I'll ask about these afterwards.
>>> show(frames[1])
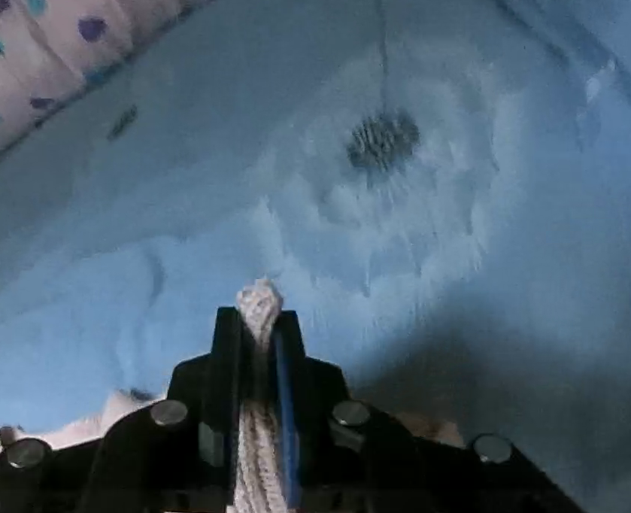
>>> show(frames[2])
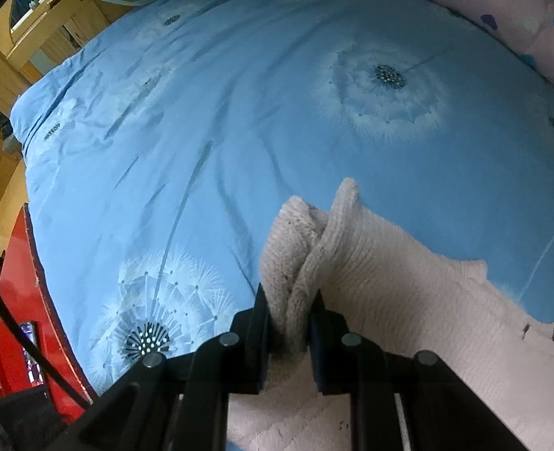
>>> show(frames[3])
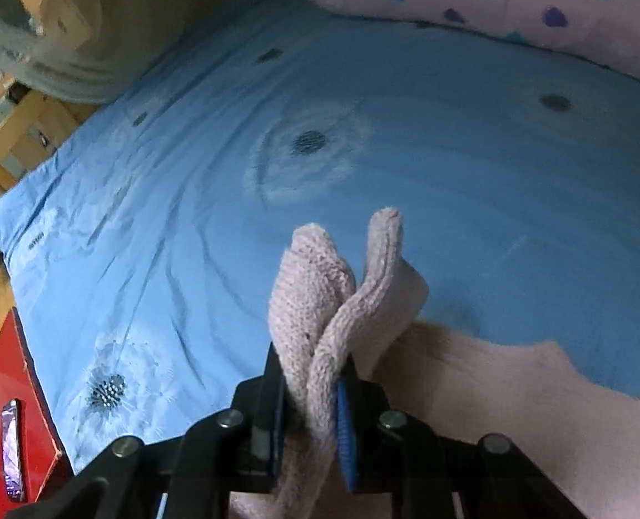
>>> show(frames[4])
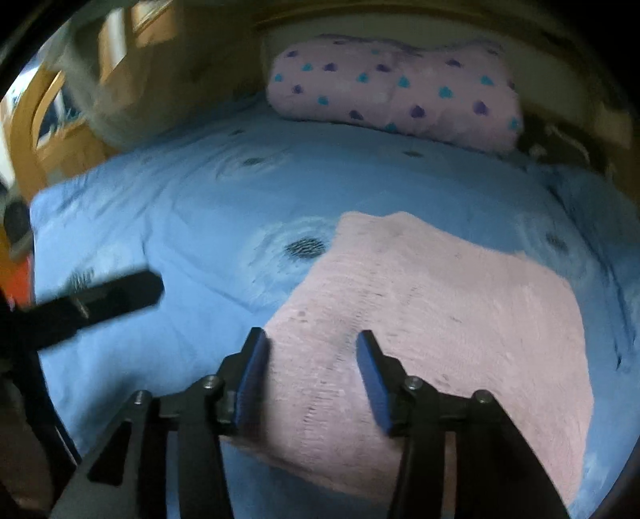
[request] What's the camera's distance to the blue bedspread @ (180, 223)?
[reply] 12.5 inches.
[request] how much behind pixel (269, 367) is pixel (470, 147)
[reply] 16.3 inches.
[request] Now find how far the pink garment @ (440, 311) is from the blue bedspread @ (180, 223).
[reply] 13.4 inches.
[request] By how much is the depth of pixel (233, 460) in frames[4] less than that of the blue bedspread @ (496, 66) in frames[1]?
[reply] 4.4 inches.
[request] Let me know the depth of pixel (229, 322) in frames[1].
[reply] 4.5 inches.
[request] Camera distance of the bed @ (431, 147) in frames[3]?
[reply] 14.7 inches.
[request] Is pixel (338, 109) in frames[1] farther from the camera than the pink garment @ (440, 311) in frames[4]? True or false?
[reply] True.
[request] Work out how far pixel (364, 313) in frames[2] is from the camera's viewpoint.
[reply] 5.5 inches.
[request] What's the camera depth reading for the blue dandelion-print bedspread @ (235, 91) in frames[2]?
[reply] 11.1 inches.
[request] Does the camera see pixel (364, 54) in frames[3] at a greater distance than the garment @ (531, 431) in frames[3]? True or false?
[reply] True.
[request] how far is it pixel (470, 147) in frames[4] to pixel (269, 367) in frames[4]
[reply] 29.4 inches.
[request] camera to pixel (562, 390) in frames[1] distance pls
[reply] 5.9 inches.
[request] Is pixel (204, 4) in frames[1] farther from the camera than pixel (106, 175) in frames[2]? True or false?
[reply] True.
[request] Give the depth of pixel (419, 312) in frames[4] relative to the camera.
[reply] 5.6 inches.
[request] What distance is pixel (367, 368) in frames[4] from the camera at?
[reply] 3.7 inches.
